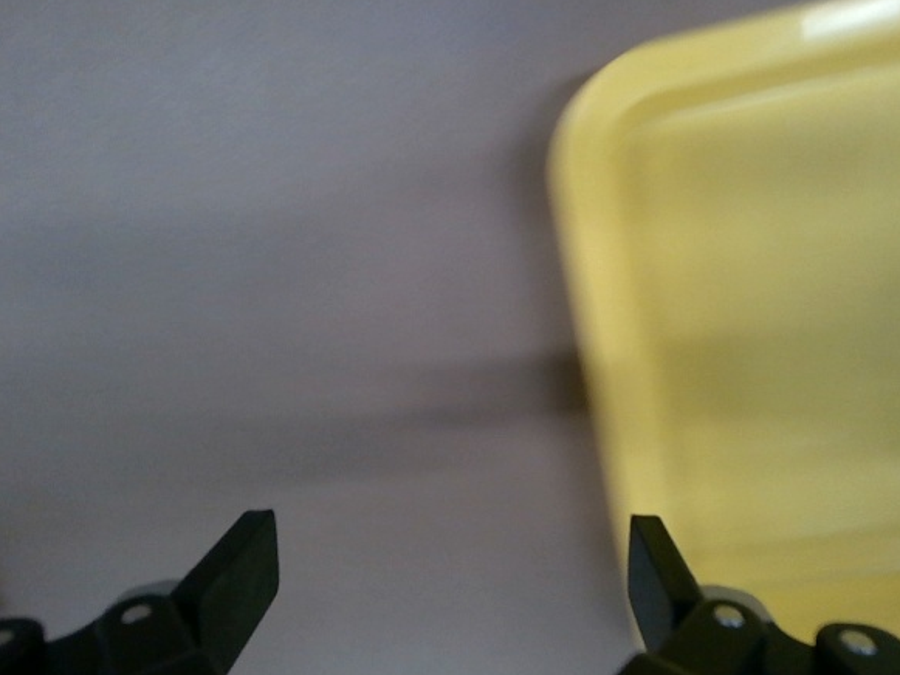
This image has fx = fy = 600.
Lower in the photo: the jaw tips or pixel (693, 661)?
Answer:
pixel (693, 661)
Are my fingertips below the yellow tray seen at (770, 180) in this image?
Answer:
yep
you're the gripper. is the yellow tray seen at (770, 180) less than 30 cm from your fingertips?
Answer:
yep
